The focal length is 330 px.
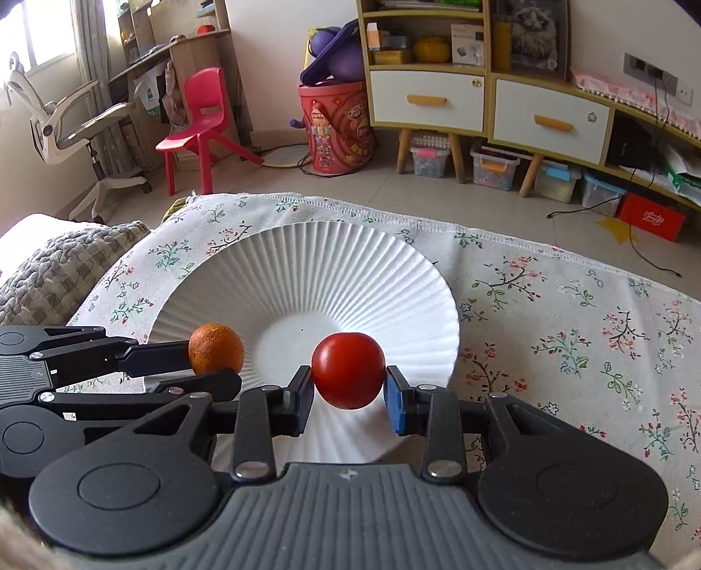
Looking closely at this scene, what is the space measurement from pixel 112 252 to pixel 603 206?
130.0 centimetres

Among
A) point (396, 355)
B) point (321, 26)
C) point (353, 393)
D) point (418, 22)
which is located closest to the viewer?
point (353, 393)

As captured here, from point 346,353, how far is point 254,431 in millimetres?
66

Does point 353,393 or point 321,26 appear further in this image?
point 321,26

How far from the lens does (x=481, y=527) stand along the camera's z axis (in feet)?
0.130

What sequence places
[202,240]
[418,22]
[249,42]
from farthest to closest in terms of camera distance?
[249,42]
[418,22]
[202,240]

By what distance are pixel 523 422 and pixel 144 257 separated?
38.5cm

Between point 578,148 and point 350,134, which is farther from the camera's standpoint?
point 350,134

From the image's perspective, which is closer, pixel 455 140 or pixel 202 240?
pixel 202 240

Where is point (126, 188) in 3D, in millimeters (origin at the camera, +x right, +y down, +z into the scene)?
(-1272, -630, 1485)

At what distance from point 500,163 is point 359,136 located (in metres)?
0.506

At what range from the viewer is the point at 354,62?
862mm

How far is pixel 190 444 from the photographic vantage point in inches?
2.42

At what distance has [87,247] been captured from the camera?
1.097 ft

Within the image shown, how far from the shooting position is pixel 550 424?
67mm

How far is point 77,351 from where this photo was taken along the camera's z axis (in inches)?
4.77

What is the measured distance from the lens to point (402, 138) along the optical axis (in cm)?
99.9

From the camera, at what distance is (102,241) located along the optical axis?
35.3 cm

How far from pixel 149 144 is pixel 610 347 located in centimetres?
212.9

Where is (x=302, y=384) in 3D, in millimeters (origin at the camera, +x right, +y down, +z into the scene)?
(-16, 31, 113)

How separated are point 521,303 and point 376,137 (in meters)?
1.097

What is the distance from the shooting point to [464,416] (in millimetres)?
84

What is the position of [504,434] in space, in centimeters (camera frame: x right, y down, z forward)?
(3.7, 3.2, 6.5)
